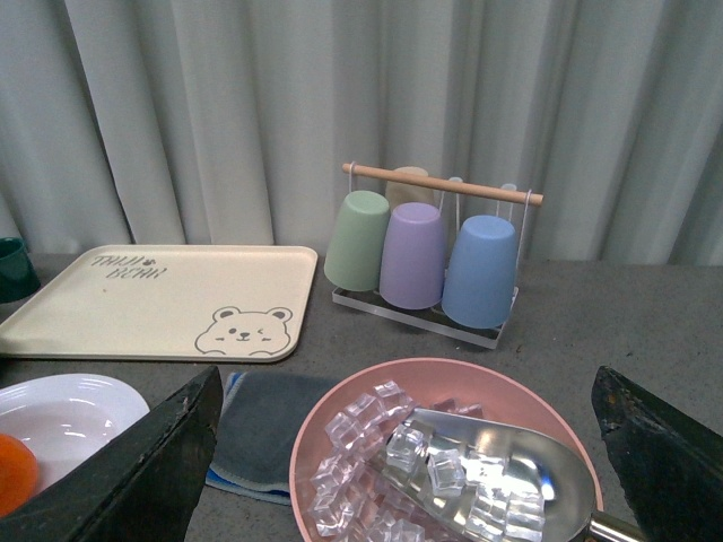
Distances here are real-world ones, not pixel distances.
<question>Between the point at column 293, row 158 and the point at column 658, row 265, what's the distance? Tell me briefly.</question>
<answer>About 60.8 cm, straight-line.</answer>
<question>Give the depth of the point at column 522, row 369 relative to the camera. Answer in a sentence.</question>
<answer>The point at column 522, row 369 sits about 51.6 cm away.</answer>
<question>What is the distance between the camera and the point at column 316, row 102? Tell me briefly.</question>
<answer>Somewhere near 61.6 cm.</answer>
<question>Say the depth of the point at column 538, row 177. Tell me briefly.</question>
<answer>Depth: 70.8 cm.</answer>
<question>What distance separates the point at column 598, row 145 from the camera? Tell me briefly.</question>
<answer>65.4 cm.</answer>
<question>How far does the point at column 234, row 237 lie from the point of view of this shot? Tell me briefly.</question>
<answer>Maybe 74.5 cm.</answer>
<question>From this vantage point, how far off is the point at column 658, row 265? Answer in a sentence.</question>
<answer>It's 72.4 cm away.</answer>
<question>For this image, determine the depth of the point at column 293, row 158. Answer in a sentence.</question>
<answer>It's 67.5 cm away.</answer>
